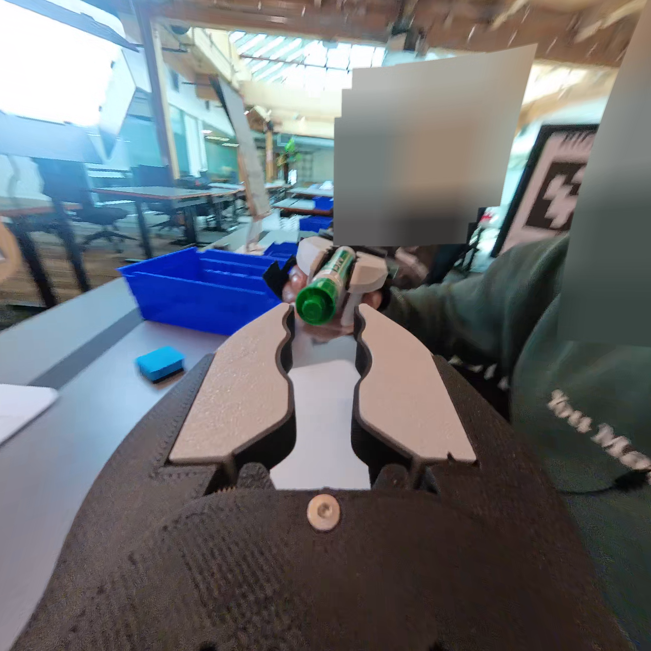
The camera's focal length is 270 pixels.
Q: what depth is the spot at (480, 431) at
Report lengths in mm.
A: approx. 69 mm
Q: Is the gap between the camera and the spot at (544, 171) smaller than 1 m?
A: yes
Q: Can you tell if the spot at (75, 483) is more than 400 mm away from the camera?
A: no
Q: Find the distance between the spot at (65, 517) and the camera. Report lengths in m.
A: approx. 0.230 m
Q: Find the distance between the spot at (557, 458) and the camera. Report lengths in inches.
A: approx. 9.9 in
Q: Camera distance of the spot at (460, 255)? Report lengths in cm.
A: approx. 99.8 cm
